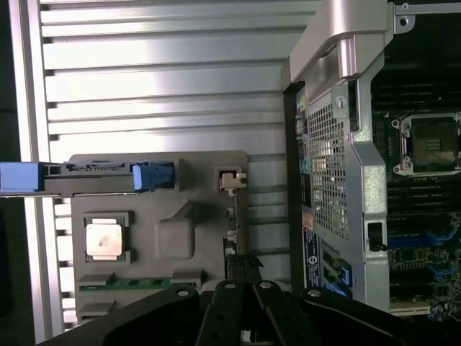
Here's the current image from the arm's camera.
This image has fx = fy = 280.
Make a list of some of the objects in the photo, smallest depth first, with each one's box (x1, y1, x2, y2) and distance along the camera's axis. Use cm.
1. blue and black bracket: [0, 161, 175, 198], 19.5 cm
2. silver computer case: [282, 0, 395, 311], 20.1 cm
3. blue and black bracket: [336, 259, 353, 288], 21.9 cm
4. green RAM module: [79, 278, 196, 291], 33.6 cm
5. gray foam tray: [71, 151, 248, 318], 35.2 cm

